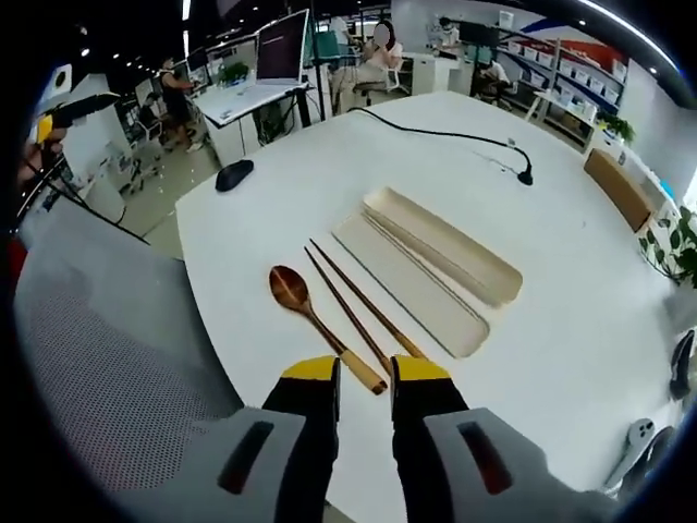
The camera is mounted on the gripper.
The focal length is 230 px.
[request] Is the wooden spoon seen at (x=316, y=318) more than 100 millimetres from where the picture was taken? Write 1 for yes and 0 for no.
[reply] 1
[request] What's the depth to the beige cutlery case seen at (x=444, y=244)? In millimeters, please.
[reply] 287 millimetres.
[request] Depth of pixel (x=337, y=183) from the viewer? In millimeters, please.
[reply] 387 millimetres.
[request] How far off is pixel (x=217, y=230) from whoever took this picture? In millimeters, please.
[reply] 337 millimetres.
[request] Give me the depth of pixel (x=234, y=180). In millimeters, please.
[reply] 407 millimetres.
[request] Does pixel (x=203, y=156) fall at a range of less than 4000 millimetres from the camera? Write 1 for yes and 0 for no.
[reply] 1
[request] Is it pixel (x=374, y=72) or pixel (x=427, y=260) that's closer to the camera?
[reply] Pixel (x=427, y=260).
